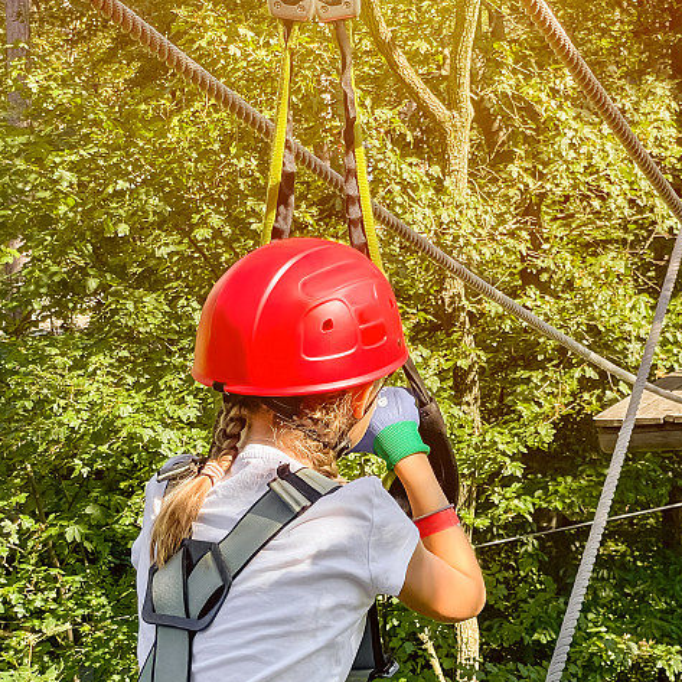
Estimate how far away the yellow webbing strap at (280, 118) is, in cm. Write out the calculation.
Edge pixels: (291, 21), (269, 242)
Physical size ≈ 34.1 cm
Size in the image = √((291 - 269)² + (242 - 21)²) = 222 px
Focal length ≈ 1160 px
Distance = focal length × physical size / size in the image = 1160 × 34.1 / 222 = 178.2 cm
